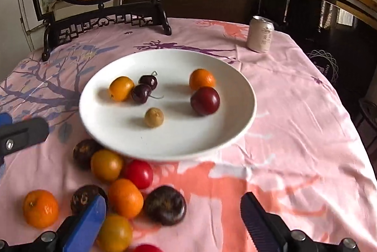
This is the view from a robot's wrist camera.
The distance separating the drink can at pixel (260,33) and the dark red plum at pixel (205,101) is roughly thirty-one centimetres.
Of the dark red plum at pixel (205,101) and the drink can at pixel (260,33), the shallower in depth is the dark red plum.
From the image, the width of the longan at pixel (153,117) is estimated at three centimetres.
